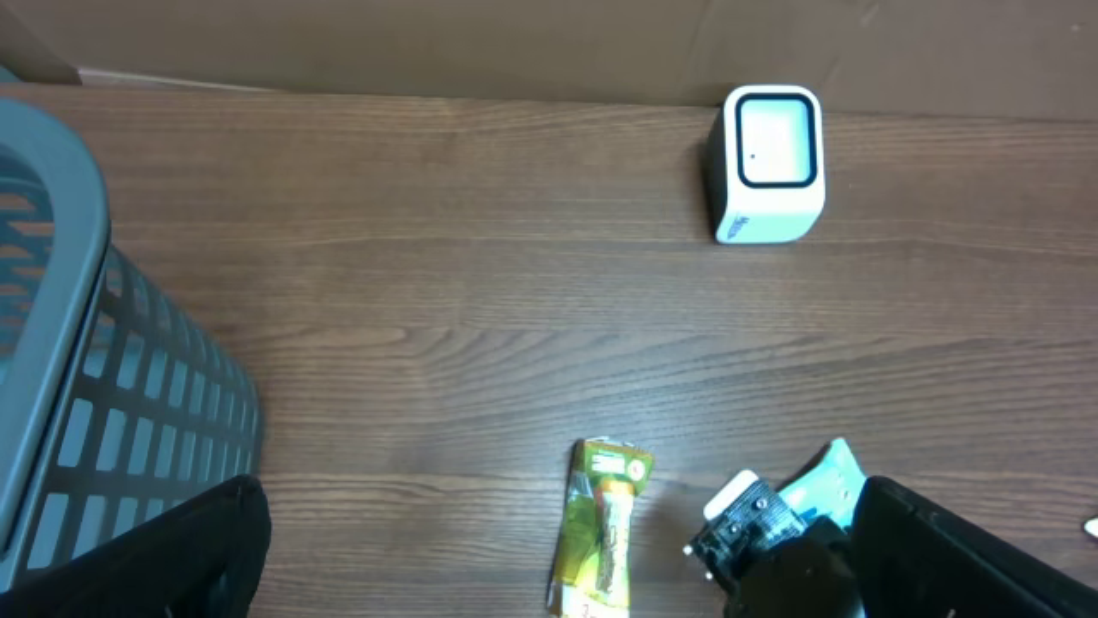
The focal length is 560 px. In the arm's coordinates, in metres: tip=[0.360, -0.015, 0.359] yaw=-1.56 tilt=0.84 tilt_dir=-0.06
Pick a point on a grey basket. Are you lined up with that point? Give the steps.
Grey basket: at (88, 395)
Going straight down, the gripper lands at: (514, 527)
Offset right in the picture ≈ -0.181 m
Offset up in the picture ≈ 0.046 m
Picture right, in the arm's axes = (cos(yaw), sin(yaw)) = (cos(-1.56), sin(-1.56)) = (0.011, -1.000)
Picture up, in the arm's axes = (-sin(yaw), cos(yaw)) = (1.000, 0.011)
Move = offset right * picture right + offset up * picture up = -0.181 * (0.011, -1.000) + 0.046 * (1.000, 0.011) = (0.044, 0.182) m
Target = tip + move = (0.360, -0.015) + (0.044, 0.182) = (0.404, 0.167) m
Distance to move = sqrt(0.044^2 + 0.182^2) = 0.187 m
Lined up (within 0.02 m)? 0.187 >= 0.02, so no
